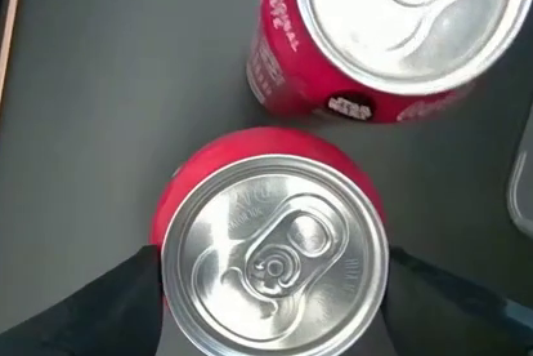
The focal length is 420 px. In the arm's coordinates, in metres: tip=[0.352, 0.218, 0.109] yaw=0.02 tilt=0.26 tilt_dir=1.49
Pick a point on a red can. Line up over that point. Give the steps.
Red can: at (271, 265)
Spot straight below the gripper: (281, 264)
Error right in the picture ≈ -0.005 m
Error up in the picture ≈ 0.005 m
Picture right, in the arm's axes = (cos(yaw), sin(yaw)) = (cos(0.02), sin(0.02)) = (1.000, 0.020)
Picture up, in the arm's axes = (-sin(yaw), cos(yaw)) = (-0.020, 1.000)
Move = error right × picture right + error up × picture up = -0.005 × (1.000, 0.020) + 0.005 × (-0.020, 1.000) = (-0.005, 0.005) m
Target = tip + move = (0.352, 0.218) + (-0.005, 0.005) = (0.347, 0.223) m
Distance to move = √((-0.005)² + 0.005²) = 0.007 m
Lined up to begin with (within 0.02 m)? 0.007 < 0.02, so yes
